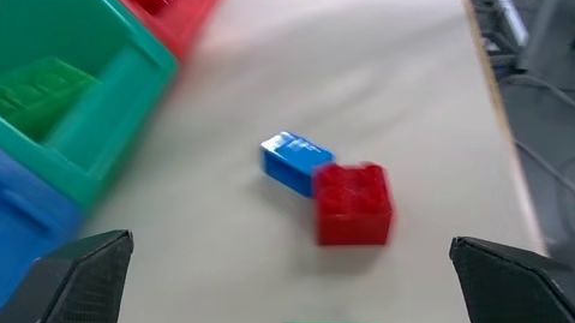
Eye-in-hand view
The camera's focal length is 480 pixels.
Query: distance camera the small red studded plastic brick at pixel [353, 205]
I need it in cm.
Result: 20.0 cm.
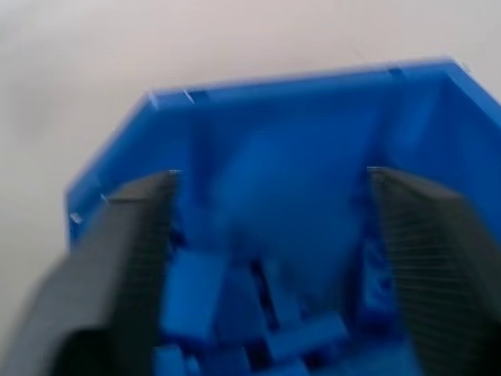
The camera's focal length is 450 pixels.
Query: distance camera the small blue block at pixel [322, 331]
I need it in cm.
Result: 17.6 cm.
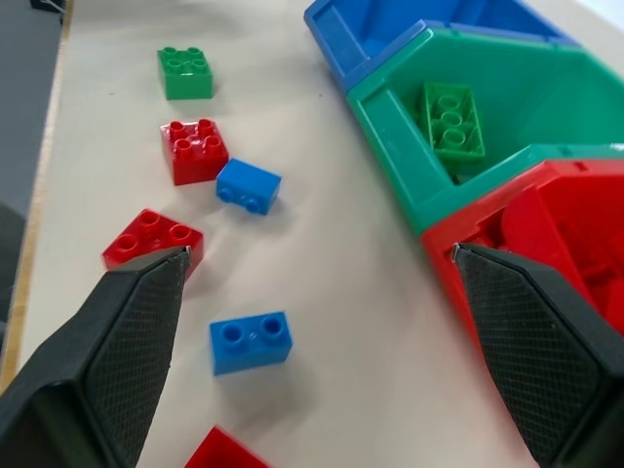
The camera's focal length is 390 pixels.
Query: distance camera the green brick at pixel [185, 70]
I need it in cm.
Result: 26.5 cm.
